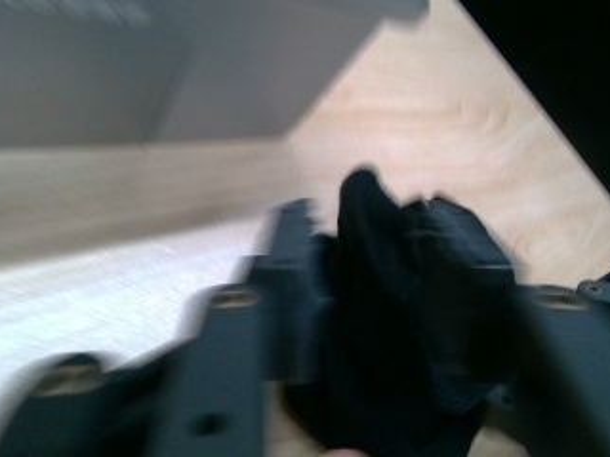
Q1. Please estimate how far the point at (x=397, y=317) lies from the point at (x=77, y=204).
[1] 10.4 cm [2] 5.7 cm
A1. [1] 10.4 cm

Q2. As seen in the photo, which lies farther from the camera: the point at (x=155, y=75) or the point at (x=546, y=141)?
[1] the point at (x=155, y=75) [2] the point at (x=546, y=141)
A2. [2] the point at (x=546, y=141)

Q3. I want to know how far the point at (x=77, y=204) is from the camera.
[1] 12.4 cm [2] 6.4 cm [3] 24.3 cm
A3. [1] 12.4 cm

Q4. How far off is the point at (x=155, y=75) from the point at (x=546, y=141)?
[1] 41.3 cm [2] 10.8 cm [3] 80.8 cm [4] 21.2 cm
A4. [1] 41.3 cm

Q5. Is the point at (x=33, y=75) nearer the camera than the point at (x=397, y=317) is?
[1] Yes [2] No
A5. [1] Yes

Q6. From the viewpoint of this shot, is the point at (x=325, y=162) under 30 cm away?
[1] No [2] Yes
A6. [2] Yes

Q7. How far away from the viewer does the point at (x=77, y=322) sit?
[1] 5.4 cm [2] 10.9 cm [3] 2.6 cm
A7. [2] 10.9 cm

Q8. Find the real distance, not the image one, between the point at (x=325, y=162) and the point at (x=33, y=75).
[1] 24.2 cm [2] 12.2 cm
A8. [2] 12.2 cm

